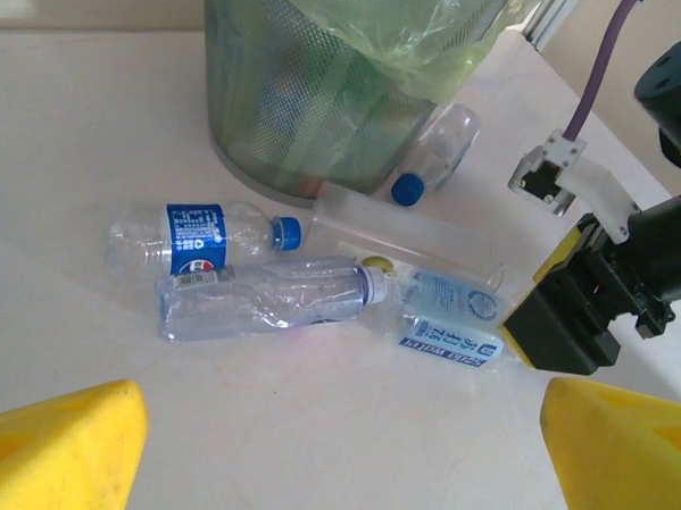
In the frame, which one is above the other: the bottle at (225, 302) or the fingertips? the bottle at (225, 302)
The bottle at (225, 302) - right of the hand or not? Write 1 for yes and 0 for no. 0
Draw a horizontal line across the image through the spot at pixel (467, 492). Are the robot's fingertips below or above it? above
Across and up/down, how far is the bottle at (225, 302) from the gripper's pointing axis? left 83 mm, down 111 mm
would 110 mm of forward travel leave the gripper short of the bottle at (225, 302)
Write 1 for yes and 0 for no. 1
